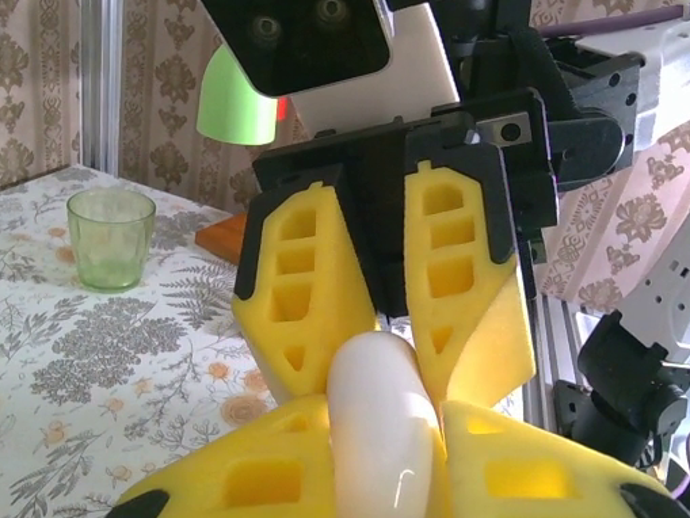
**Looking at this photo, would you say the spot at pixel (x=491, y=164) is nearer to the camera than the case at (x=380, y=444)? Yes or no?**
no

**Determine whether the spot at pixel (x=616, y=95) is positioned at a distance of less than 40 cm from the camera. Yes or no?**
yes

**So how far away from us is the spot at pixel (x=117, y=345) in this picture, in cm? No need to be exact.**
about 52 cm

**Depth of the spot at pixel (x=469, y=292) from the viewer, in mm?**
about 110 mm

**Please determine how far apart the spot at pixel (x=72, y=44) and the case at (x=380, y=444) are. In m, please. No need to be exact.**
about 0.86 m

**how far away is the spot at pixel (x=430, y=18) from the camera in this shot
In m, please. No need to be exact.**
about 0.14 m

